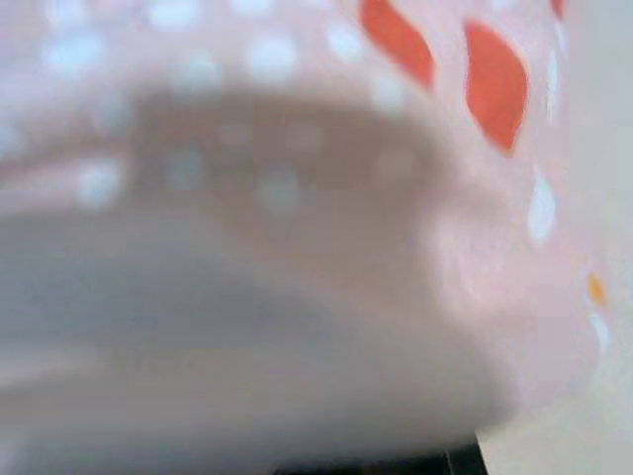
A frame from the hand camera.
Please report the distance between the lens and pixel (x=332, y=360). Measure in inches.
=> 3.5 inches.
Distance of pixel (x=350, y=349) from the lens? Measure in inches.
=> 3.5 inches.
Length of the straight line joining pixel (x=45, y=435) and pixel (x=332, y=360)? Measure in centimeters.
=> 6.1 centimeters.
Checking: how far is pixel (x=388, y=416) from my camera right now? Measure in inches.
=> 4.0 inches.
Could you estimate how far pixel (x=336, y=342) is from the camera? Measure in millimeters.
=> 87 millimeters.
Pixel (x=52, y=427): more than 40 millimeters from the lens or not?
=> Yes.
